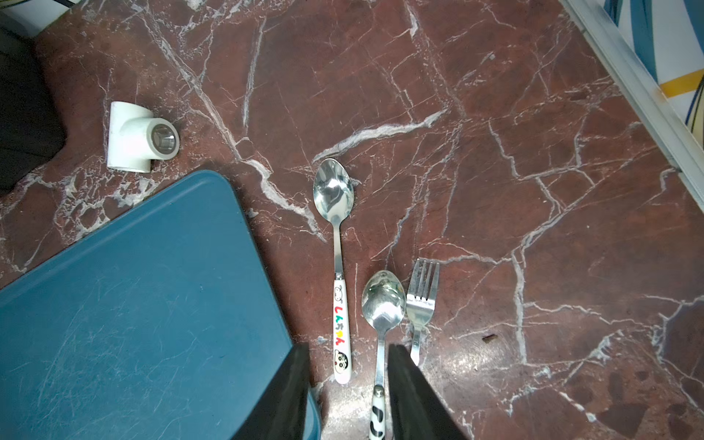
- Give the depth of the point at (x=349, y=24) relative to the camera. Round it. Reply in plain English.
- 25 cm, roughly.
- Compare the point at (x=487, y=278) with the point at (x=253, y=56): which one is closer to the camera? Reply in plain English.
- Closer: the point at (x=487, y=278)
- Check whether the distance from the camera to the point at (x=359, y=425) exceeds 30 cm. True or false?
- False
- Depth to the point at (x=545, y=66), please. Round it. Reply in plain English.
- Maybe 21 cm.
